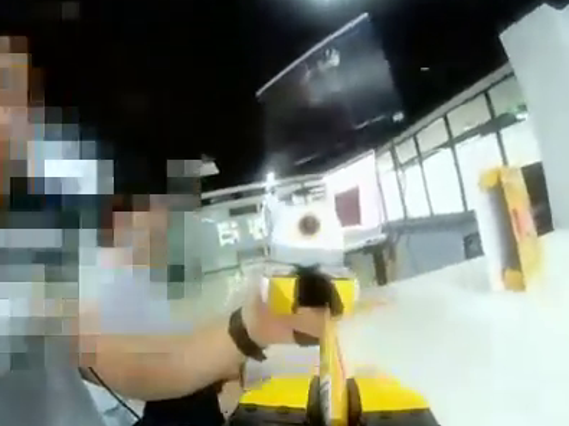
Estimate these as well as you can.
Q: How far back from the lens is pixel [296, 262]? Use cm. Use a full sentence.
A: From the viewpoint of this photo, pixel [296, 262] is 31.0 cm away.
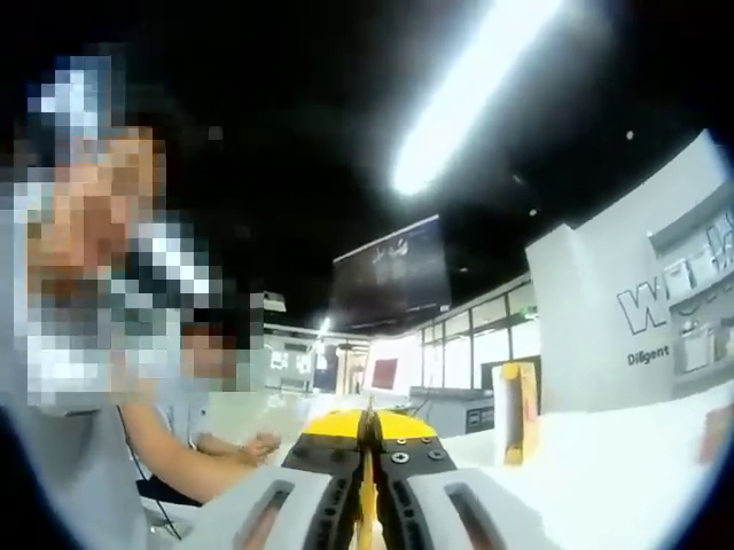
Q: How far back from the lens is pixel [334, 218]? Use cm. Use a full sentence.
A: From the viewpoint of this photo, pixel [334, 218] is 257.9 cm away.
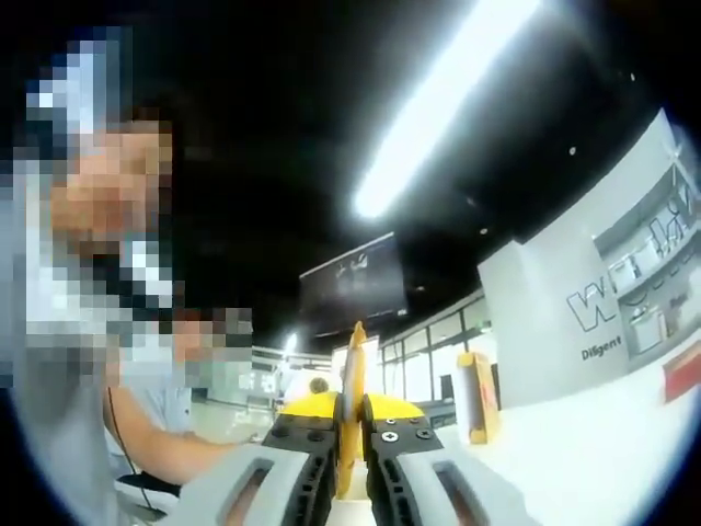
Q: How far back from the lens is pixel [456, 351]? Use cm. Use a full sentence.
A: From the viewpoint of this photo, pixel [456, 351] is 362.0 cm away.
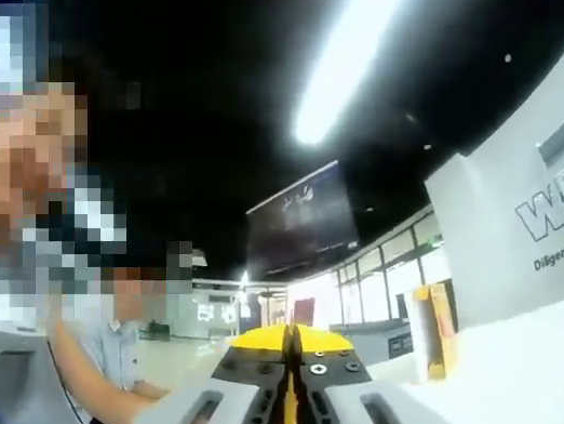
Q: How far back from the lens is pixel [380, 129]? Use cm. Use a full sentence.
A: From the viewpoint of this photo, pixel [380, 129] is 225.2 cm away.
